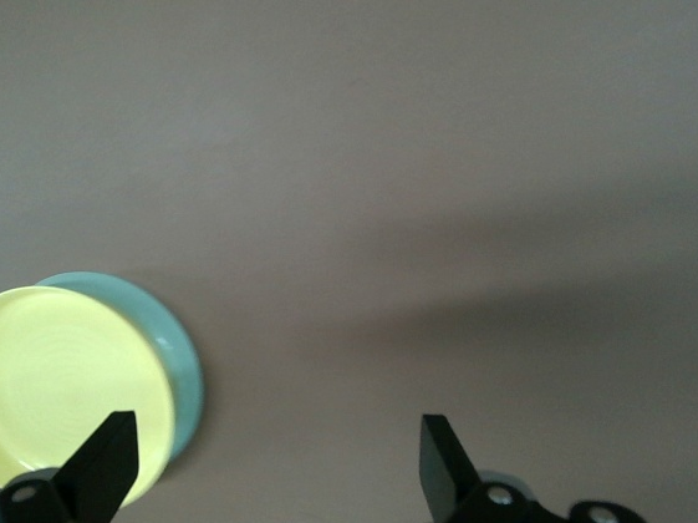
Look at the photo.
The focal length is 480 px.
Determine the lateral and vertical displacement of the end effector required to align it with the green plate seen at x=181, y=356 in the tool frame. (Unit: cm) left 9.1 centimeters, down 4.4 centimeters
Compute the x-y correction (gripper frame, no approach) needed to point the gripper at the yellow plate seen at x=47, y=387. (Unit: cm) left 19.1 centimeters, down 6.7 centimeters
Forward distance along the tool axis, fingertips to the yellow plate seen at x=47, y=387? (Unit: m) 0.194 meters
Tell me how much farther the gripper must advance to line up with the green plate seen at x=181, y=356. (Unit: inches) 7.9 inches
